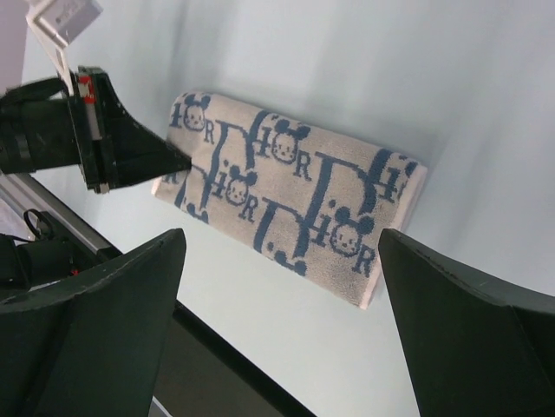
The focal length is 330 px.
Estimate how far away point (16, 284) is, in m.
0.419
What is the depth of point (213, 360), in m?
0.397
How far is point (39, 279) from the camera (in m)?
0.459
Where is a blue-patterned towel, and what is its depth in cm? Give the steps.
Position in the image: (307, 195)
Endpoints: (251, 246), (306, 125)
Size in the image = √((306 - 251)² + (246 - 125)²) = 133 px
Physical size ≈ 12.4 cm
Depth = focal length · physical size / size in the image = 330 · 12.4 / 133 = 30.8 cm
